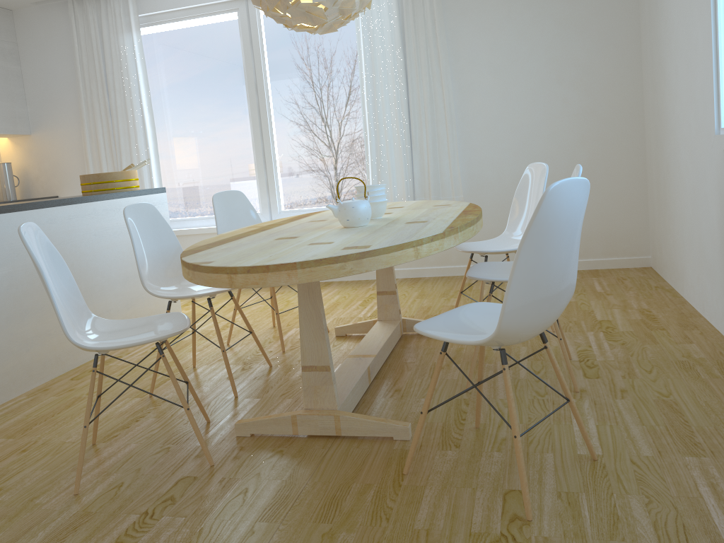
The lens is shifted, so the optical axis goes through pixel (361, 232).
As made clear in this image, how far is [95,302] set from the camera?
12.2 feet

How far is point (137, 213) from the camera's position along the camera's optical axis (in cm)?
303

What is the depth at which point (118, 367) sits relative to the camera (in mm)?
3458

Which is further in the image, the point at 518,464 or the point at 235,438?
the point at 235,438

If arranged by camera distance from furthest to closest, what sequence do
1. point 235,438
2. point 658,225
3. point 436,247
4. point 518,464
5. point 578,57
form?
point 578,57
point 658,225
point 235,438
point 436,247
point 518,464

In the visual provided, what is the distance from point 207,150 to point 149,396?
3.11 m

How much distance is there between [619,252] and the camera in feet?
15.7

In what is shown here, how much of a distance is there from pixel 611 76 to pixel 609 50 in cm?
19

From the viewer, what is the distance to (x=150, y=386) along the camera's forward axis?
2.94 meters

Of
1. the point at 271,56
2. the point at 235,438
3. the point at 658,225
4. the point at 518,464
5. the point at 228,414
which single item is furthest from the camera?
the point at 271,56

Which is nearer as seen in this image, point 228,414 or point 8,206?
point 228,414

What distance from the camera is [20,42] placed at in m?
5.86

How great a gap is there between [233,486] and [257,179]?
3778 millimetres

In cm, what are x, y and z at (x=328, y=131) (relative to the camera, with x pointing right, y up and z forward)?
(-29, 86, 533)

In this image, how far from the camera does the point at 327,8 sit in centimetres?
265

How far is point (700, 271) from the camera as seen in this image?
11.0ft

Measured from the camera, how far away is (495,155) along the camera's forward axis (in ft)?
16.1

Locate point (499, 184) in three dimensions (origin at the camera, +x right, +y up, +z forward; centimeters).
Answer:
(109, 38, 494)

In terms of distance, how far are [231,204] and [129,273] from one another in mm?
869

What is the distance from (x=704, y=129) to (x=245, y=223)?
2.57 m

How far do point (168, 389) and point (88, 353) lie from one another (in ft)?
3.01

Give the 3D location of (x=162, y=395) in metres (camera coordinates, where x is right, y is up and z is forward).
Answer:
(-0.94, -0.77, 2.93)

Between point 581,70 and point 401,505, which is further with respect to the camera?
point 581,70
